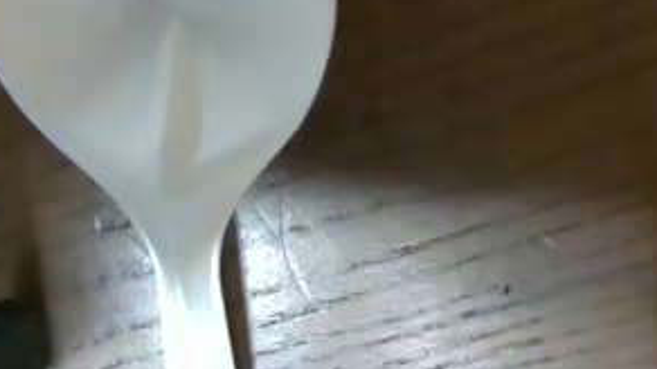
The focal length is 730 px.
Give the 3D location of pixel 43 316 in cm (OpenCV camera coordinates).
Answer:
(-3.6, 1.7, 9.8)

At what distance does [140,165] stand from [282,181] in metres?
0.016

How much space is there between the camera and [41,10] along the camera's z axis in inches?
2.83

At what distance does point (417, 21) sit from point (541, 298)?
0.040 m

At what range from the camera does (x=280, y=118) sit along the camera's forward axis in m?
0.077

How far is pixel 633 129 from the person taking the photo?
8.3 cm

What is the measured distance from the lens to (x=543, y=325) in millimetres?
96

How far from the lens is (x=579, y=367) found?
3.88 inches

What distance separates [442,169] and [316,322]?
27mm

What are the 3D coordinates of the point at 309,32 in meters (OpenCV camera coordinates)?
(-0.002, -0.015, 0.072)

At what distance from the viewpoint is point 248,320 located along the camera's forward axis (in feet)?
0.317

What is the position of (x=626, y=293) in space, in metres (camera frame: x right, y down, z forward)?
(0.038, 0.014, 0.093)

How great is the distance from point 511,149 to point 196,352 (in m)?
0.047

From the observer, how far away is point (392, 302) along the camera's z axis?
9.5 centimetres

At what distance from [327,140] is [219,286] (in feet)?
0.078

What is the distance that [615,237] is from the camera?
0.090 metres

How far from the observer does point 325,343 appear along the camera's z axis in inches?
3.85
